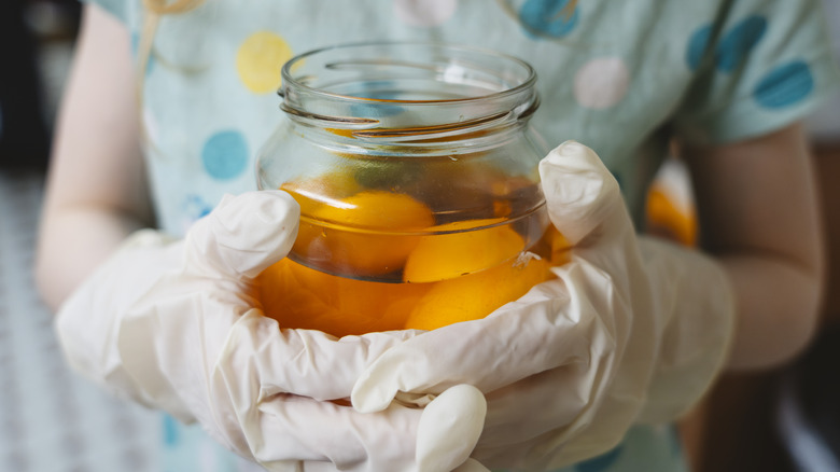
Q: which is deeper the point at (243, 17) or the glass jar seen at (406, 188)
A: point at (243, 17)
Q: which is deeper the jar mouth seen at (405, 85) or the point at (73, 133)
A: point at (73, 133)
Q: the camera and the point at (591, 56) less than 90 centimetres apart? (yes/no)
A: yes
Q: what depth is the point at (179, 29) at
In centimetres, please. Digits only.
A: 38.0
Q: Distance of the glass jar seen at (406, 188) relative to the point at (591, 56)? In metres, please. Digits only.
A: 0.144
